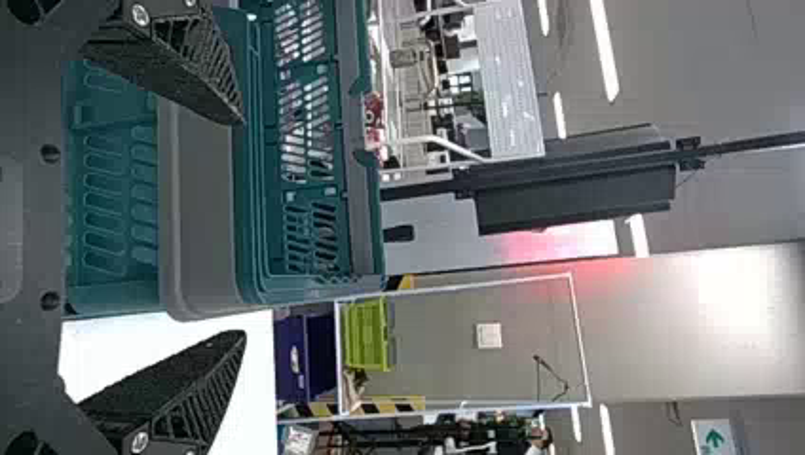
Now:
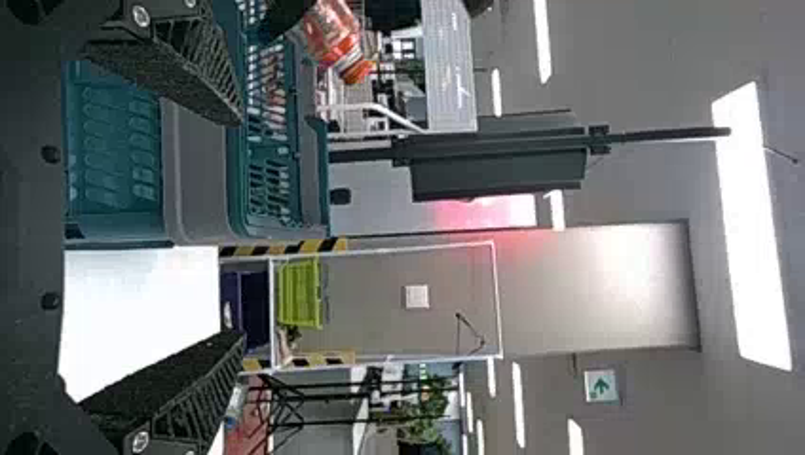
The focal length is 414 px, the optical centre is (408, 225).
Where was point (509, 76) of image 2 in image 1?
[573, 99]
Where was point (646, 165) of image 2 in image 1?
[746, 179]
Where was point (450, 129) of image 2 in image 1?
[515, 156]
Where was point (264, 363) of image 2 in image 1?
[332, 408]
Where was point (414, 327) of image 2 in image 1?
[488, 369]
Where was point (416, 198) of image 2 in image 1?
[483, 231]
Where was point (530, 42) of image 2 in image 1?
[593, 61]
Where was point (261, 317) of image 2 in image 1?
[327, 361]
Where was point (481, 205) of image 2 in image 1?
[553, 235]
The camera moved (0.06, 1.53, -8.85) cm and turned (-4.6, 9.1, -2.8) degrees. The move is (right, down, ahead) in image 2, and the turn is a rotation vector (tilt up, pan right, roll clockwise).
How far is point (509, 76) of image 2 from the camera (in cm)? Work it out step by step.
Same point in image 1: (573, 99)
Lens distortion: small
Without the rotation = (573, 99) rotated by (4.6, -9.1, 2.8) degrees = (511, 76)
Disparity in x = 511 − 509 = 2 px, too small to triangulate
Depth by eye ≈ 580.8 cm
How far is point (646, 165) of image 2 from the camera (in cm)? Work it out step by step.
Same point in image 1: (746, 179)
Lens distortion: small
Without the rotation = (746, 179) rotated by (4.6, -9.1, 2.8) degrees = (653, 165)
Disparity in x = 653 − 646 = 7 px, too small to triangulate
Depth by eye ≈ 267.4 cm
